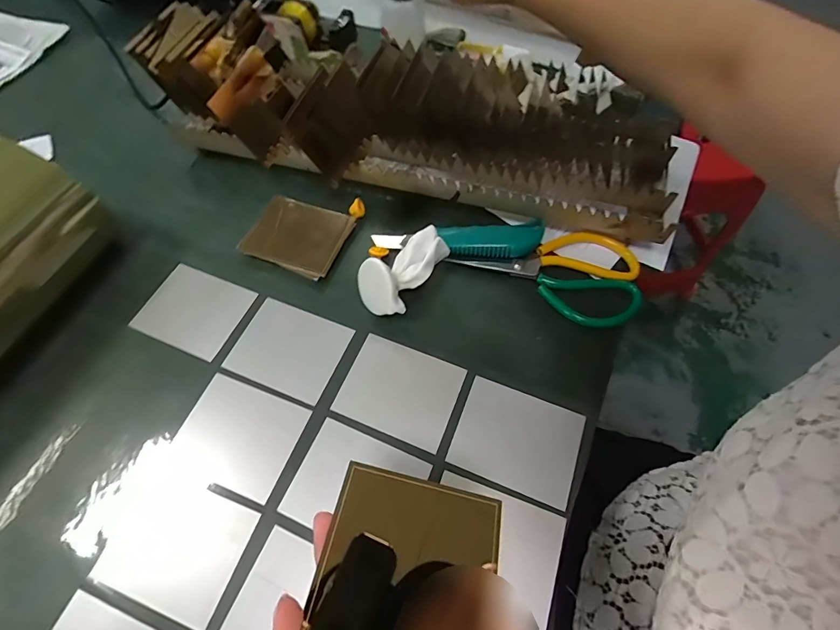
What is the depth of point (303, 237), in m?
0.43
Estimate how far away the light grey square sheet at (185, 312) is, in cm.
40.3
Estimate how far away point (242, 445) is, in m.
0.34
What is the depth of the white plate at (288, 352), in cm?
38.4
